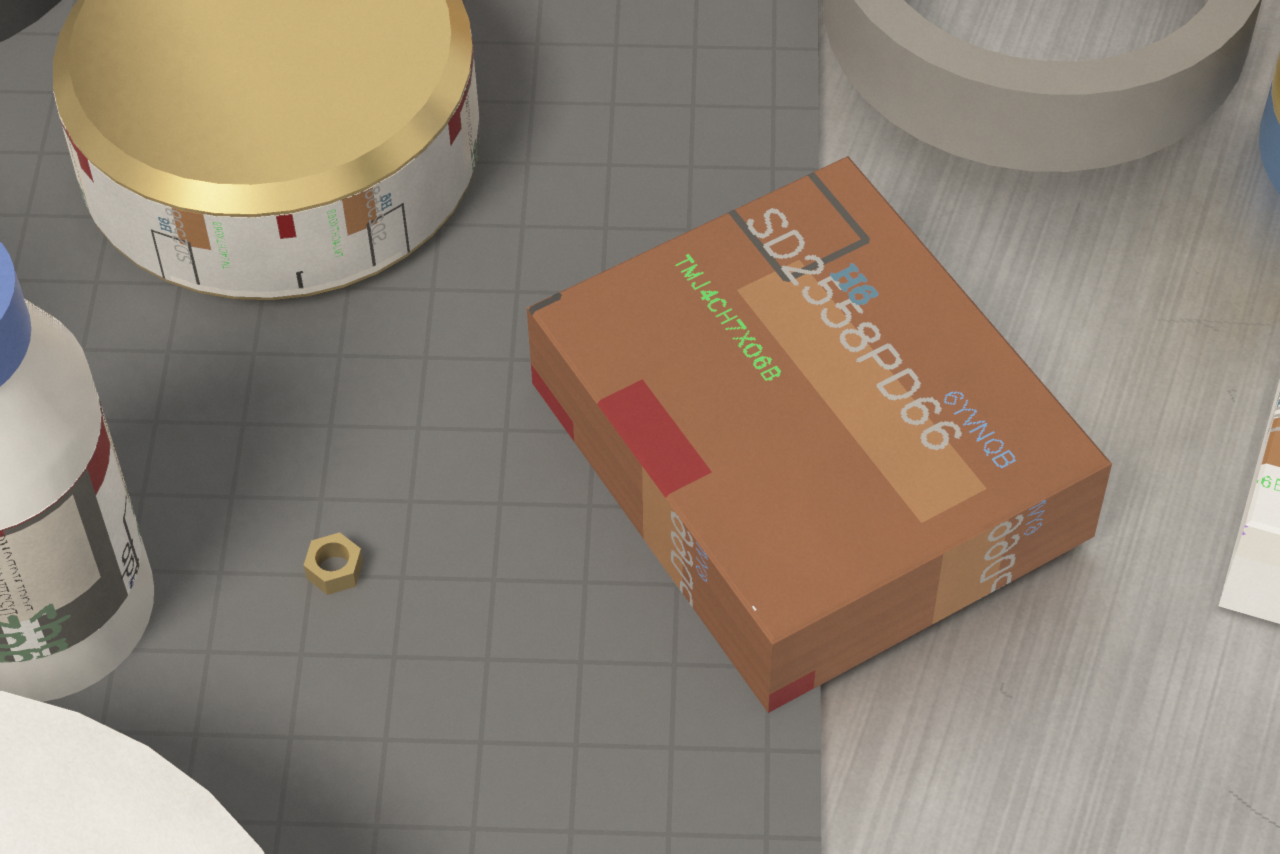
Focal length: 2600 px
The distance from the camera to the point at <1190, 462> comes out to fifty-one centimetres.
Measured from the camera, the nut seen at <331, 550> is forty-nine centimetres away.
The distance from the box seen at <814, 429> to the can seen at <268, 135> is twelve centimetres.
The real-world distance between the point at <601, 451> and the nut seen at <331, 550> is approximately five centimetres.
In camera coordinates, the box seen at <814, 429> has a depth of forty-eight centimetres.
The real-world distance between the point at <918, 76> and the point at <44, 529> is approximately twenty-one centimetres.
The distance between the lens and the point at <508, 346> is fifty-two centimetres.
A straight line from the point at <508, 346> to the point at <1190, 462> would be fourteen centimetres long.
